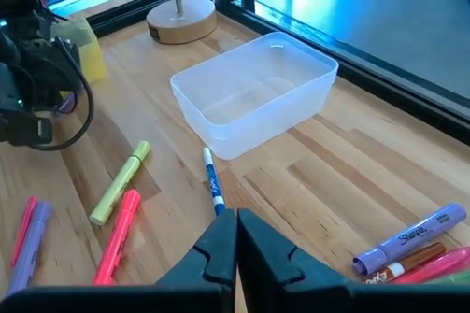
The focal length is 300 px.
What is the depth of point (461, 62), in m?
1.837
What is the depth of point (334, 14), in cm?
241.9
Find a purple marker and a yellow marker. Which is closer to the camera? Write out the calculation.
Purple marker: at (441, 220), depth: about 27.9 cm
Yellow marker: at (103, 210), depth: about 33.4 cm
Comparison: 27.9 < 33.4
Closer: purple marker
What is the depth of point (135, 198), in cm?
34.2
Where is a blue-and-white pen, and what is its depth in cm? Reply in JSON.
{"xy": [213, 178], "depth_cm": 35.0}
